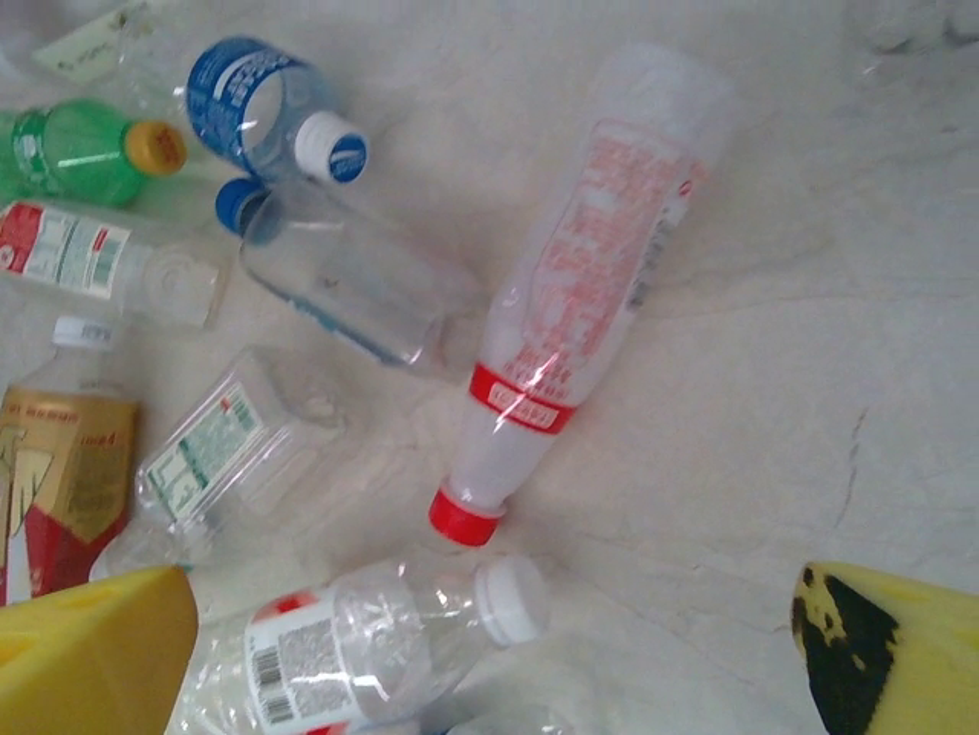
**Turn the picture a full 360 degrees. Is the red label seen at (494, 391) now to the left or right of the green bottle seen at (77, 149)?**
right

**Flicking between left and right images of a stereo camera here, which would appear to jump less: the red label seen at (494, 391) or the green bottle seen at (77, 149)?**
the green bottle

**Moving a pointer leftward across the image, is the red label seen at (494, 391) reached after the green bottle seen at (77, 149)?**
no

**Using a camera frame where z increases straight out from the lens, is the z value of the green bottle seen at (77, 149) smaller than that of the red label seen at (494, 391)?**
no

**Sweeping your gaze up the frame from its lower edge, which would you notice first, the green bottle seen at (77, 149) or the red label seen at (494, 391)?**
the red label

